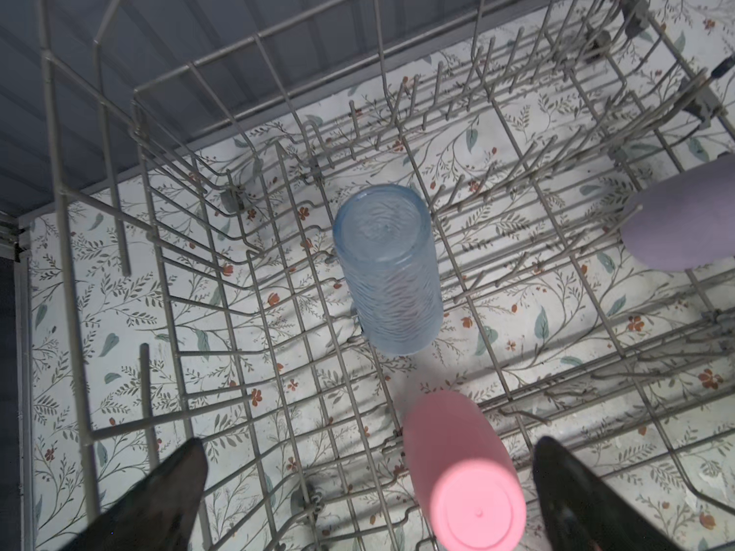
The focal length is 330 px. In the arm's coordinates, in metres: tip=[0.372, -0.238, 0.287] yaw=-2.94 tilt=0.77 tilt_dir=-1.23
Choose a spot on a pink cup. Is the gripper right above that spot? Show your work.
Pink cup: pixel (468, 491)
Going straight down, the gripper lands at: (403, 393)
Offset right in the picture ≈ 0.043 m
Offset up in the picture ≈ -0.044 m
Picture right, in the arm's axes = (cos(yaw), sin(yaw)) = (cos(-2.94), sin(-2.94)) = (-0.980, -0.200)
Picture up, in the arm's axes = (-sin(yaw), cos(yaw)) = (0.200, -0.980)
Move = offset right · picture right + offset up · picture up = 0.043 · (-0.980, -0.200) + (-0.044) · (0.200, -0.980) = (-0.051, 0.035) m
Target = tip + move = (0.372, -0.238) + (-0.051, 0.035) = (0.321, -0.203) m
Length of the move = √((-0.051)² + 0.035²) = 0.062 m
Lined up (within 0.02 m)? 0.062 ≥ 0.02, so no
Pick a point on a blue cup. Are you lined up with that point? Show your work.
Blue cup: pixel (383, 234)
Going straight down, the gripper lands at: (403, 393)
Offset right in the picture ≈ -0.003 m
Offset up in the picture ≈ 0.102 m
Picture right, in the arm's axes = (cos(yaw), sin(yaw)) = (cos(-2.94), sin(-2.94)) = (-0.980, -0.200)
Picture up, in the arm's axes = (-sin(yaw), cos(yaw)) = (0.200, -0.980)
Move = offset right · picture right + offset up · picture up = -0.003 · (-0.980, -0.200) + 0.102 · (0.200, -0.980) = (0.023, -0.099) m
Target = tip + move = (0.372, -0.238) + (0.023, -0.099) = (0.395, -0.337) m
Length of the move = √(0.023² + (-0.099)²) = 0.102 m
Lined up (within 0.02 m)? 0.102 ≥ 0.02, so no
